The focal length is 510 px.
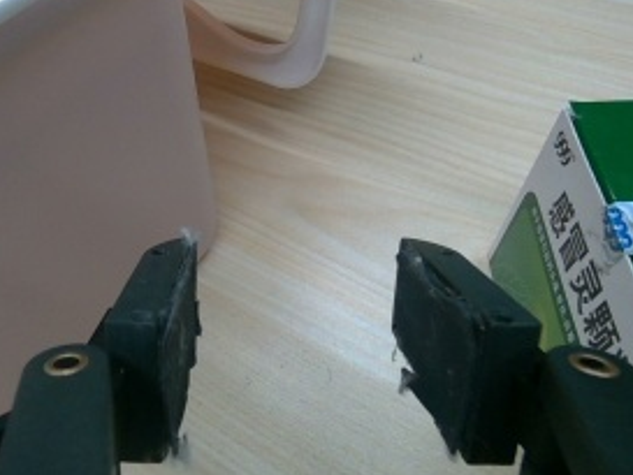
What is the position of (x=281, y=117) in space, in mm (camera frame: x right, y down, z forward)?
(-19, -62, 261)

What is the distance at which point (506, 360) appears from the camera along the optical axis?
0.244 feet

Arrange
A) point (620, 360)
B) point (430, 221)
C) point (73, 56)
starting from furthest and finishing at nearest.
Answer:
point (430, 221) > point (73, 56) > point (620, 360)

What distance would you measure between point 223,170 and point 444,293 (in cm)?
17.3

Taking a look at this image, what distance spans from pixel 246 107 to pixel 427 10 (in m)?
0.139

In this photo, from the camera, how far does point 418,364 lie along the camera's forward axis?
9.3cm

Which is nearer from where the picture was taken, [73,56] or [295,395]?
[73,56]

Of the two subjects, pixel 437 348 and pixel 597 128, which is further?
pixel 597 128

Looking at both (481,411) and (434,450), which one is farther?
(434,450)

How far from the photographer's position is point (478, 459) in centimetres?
8.0

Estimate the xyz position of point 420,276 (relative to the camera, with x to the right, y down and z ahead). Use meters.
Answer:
(0.018, 0.007, 0.090)

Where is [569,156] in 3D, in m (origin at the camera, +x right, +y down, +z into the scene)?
(0.070, -0.023, 0.150)

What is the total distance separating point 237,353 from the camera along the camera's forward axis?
0.602 ft

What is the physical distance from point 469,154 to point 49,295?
195mm

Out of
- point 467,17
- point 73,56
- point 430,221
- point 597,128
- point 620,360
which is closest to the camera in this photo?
point 620,360

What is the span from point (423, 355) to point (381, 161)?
164mm

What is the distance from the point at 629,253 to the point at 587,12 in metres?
0.256

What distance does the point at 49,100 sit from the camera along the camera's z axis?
108mm

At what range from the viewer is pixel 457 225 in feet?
0.728

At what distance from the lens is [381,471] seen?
0.532ft

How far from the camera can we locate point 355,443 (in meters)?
0.167

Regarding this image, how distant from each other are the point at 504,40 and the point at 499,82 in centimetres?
4.0

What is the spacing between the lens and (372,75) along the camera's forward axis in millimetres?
283
